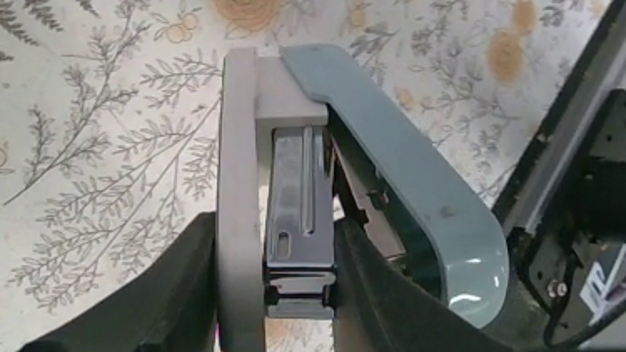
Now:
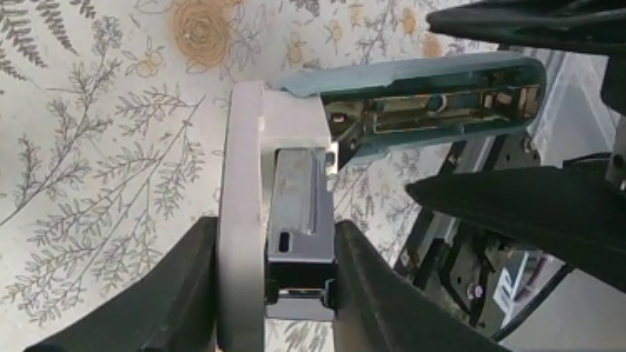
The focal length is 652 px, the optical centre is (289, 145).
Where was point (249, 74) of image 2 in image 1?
[300, 40]
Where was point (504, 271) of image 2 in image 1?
[596, 265]
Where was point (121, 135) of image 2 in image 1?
[146, 107]
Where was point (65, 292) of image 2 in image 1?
[78, 277]
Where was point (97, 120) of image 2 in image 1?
[119, 91]
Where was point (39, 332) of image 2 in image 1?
[48, 319]
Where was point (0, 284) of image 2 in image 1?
[6, 266]
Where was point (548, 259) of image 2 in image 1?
out of view
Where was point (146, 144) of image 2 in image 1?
[175, 117]
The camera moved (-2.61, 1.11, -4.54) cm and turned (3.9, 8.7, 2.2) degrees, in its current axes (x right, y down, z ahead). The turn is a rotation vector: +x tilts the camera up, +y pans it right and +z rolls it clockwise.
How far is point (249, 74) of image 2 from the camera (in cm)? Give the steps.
Match in image 1: (300, 40)
Lens distortion: small
With the camera's turn undone = (300, 40) rotated by (-3.9, -8.7, -2.2) degrees = (198, 86)
Parallax in x = 198 - 249 = -51 px
Pixels from centre = 198 - 289 = -91 px
Depth = (focal length · move right - pixels from centre · move ahead) / parallax = (652 · (-2.61) - (-91) · (-4.54)) / (-51) = (-1701.72 - 413.14) / (-51) = -2114.86 / (-51) = 41.5 cm
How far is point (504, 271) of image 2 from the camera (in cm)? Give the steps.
Match in image 1: (596, 265)
Lens distortion: small
With the camera's turn undone = (596, 265) rotated by (-3.9, -8.7, -2.2) degrees = (491, 294)
Parallax in y = 294 - 271 = 23 px
Pixels from centre = 294 - 145 = 149 px
Depth = (focal length · move down - pixels from centre · move ahead) / parallax = (652 · 1.11 - 149 · (-4.54)) / 23 = (723.72 - (-676.46)) / 23 = 1400.18 / 23 = 60.9 cm
